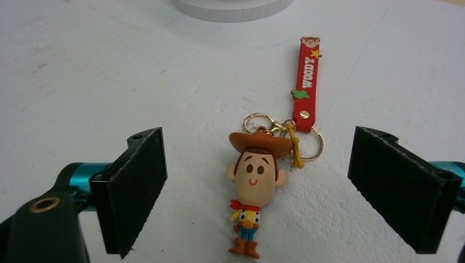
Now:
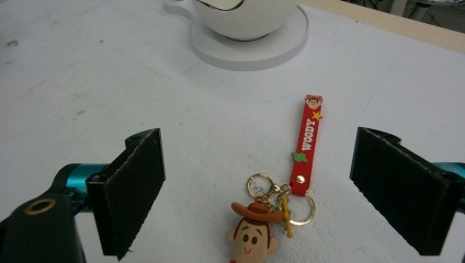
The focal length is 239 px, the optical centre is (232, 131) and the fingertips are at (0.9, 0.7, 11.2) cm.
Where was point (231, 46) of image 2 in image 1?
out of view
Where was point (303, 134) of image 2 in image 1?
[303, 72]
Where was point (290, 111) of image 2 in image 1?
[284, 55]
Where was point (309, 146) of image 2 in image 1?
[310, 83]
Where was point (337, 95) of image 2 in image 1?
[333, 40]
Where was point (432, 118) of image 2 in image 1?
[433, 57]
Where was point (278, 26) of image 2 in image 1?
out of view
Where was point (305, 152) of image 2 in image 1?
[306, 90]
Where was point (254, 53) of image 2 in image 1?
[243, 2]
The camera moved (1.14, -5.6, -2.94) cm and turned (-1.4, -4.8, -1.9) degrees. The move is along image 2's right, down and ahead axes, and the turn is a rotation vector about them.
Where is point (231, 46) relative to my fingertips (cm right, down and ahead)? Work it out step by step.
Match in image 1: out of view, so can't triangulate
Estimated depth ≈ 30.6 cm
Right of the camera = (x − centre x) × depth ÷ focal length = (231 − 232) × 30.6 ÷ 239 = -0.1 cm
Down from the camera = (y − centre y) × depth ÷ focal length = (46 − 131) × 30.6 ÷ 239 = -10.9 cm
From the fingertips = (right, down, depth) − fingertips = (-0.1, -10.9, 30.6) − (0.9, 0.7, 11.2) = (-1.0, -11.6, 19.4) cm
Between the fingers? no
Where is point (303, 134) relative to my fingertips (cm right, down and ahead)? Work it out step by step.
Match in image 1: (303, 72)
Lens distortion: small
With the camera's turn undone = (303, 72) rotated by (1.4, 4.8, 1.9) degrees = (328, 67)
Parallax in y = 67 − 134 = -67 px
Pixels from centre = 67 − 131 = -64 px
Depth = (focal length × move down − pixels from centre × move ahead) ÷ parallax = (239 × (-5.6) − (-64) × (-2.94)) ÷ (-67) = (-1338.4 − 188.16) ÷ (-67) = -1526.56 ÷ (-67) = 22.8 cm
Right of the camera = (x − centre x) × depth ÷ focal length = (303 − 232) × 22.8 ÷ 239 = 6.8 cm
Down from the camera = (y − centre y) × depth ÷ focal length = (134 − 131) × 22.8 ÷ 239 = 0.3 cm
From the fingertips = (right, down, depth) − fingertips = (6.8, 0.3, 22.8) − (0.9, 0.7, 11.2) = (5.9, -0.4, 11.6) cm
Between the fingers? no
